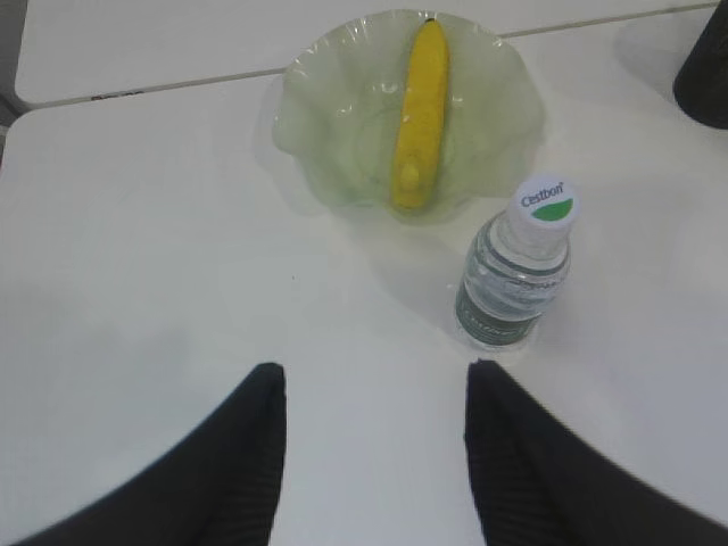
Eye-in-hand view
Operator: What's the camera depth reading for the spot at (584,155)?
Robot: approximately 48.9cm
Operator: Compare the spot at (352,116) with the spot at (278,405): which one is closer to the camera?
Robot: the spot at (278,405)
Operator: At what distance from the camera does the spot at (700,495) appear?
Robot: approximately 36.8cm
